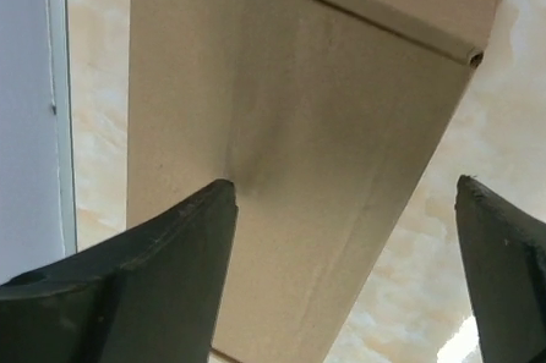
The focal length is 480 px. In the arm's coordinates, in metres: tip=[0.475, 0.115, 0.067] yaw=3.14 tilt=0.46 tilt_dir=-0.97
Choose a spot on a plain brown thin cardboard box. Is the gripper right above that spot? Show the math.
Plain brown thin cardboard box: pixel (305, 55)
Where the gripper would land: (343, 190)
Offset right in the picture ≈ -0.008 m
Offset up in the picture ≈ 0.046 m
Picture right, in the arm's axes = (cos(yaw), sin(yaw)) = (cos(3.14), sin(3.14)) = (-1.000, 0.002)
Picture up, in the arm's axes = (-sin(yaw), cos(yaw)) = (-0.002, -1.000)
Move = offset right · picture right + offset up · picture up = -0.008 · (-1.000, 0.002) + 0.046 · (-0.002, -1.000) = (0.008, -0.046) m
Goal = tip + move = (0.475, 0.115) + (0.008, -0.046) = (0.483, 0.069) m
Length of the move = √(0.008² + (-0.046)²) = 0.047 m
Lined up (within 0.02 m)? 0.047 ≥ 0.02, so no
